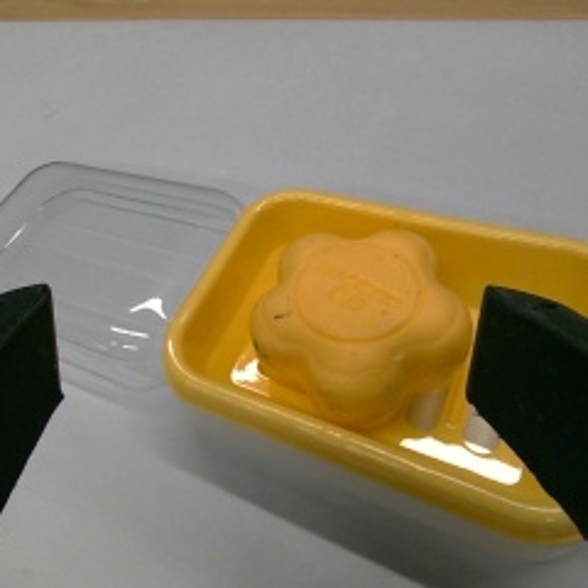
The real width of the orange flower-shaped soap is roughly 59mm.
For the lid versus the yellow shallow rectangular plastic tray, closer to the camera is the yellow shallow rectangular plastic tray.
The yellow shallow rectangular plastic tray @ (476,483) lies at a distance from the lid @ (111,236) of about 195mm.
